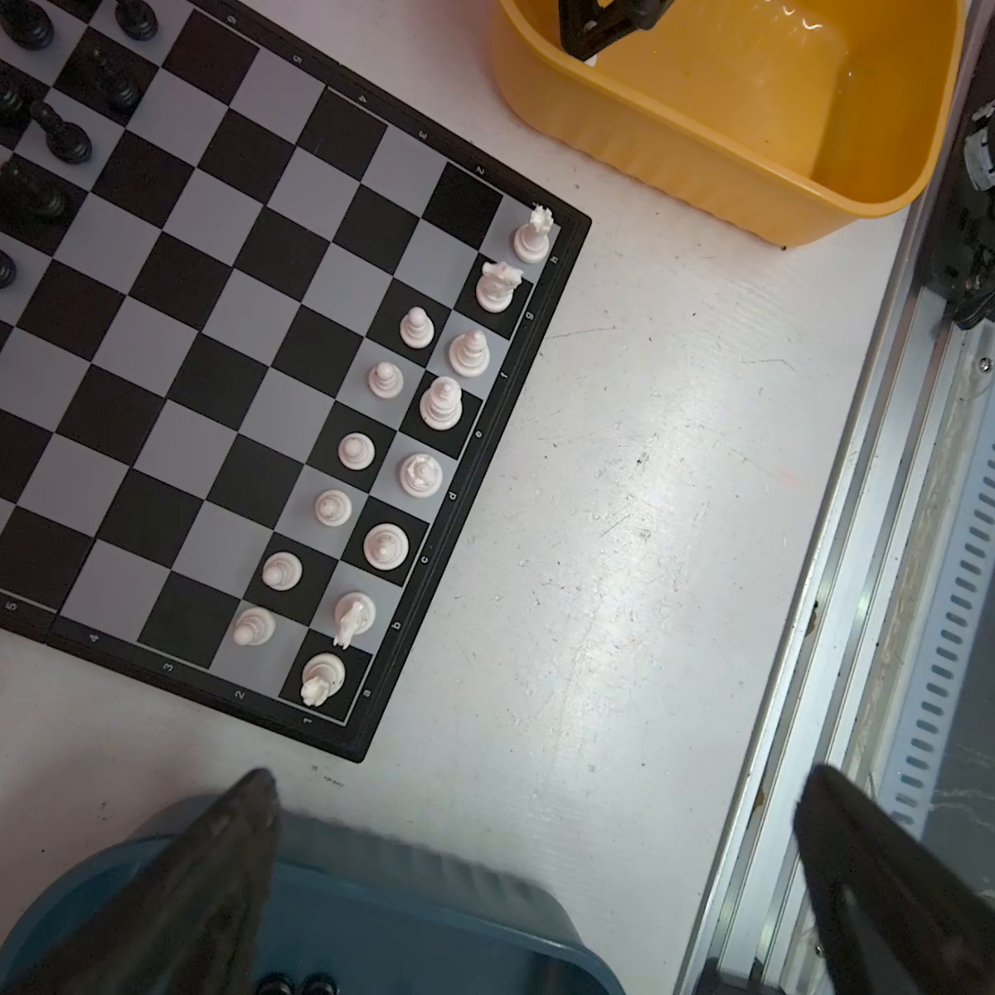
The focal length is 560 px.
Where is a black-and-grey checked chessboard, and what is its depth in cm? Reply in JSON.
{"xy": [75, 485], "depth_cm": 23.9}
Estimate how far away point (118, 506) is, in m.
0.243
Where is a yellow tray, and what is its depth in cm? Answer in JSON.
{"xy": [776, 109], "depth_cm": 33.8}
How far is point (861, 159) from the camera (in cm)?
32.4
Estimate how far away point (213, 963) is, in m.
0.081
